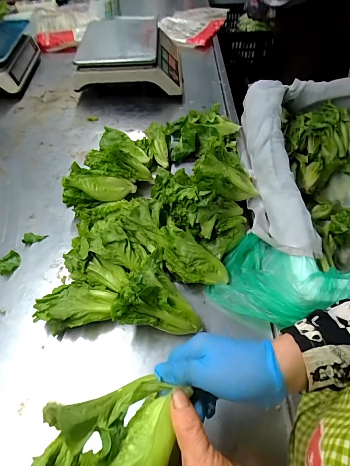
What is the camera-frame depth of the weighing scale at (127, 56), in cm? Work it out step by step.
Edges: (73, 60), (181, 60)
Physical size parallel to the image plane ≈ 34.8 cm
Apparent size = 181 - 73 = 108 px
Focal length ≈ 300 px
Depth = focal length · physical size / apparent size = 300 · 34.8 / 108 = 96.7 cm
